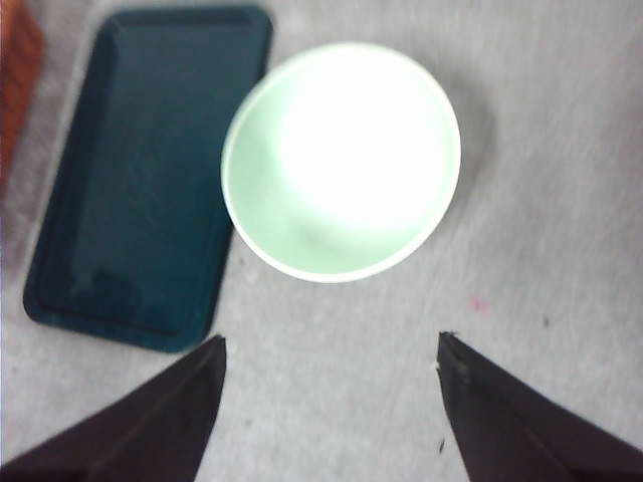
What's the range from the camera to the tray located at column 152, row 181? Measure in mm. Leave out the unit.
343
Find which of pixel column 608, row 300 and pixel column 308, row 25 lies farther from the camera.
pixel column 308, row 25
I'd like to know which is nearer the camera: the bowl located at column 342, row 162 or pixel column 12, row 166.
bowl located at column 342, row 162
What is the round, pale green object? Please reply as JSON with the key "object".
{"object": "bowl"}
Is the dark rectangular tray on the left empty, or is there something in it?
It's empty
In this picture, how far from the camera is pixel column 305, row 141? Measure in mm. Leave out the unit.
320
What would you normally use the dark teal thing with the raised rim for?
Holding or carrying items
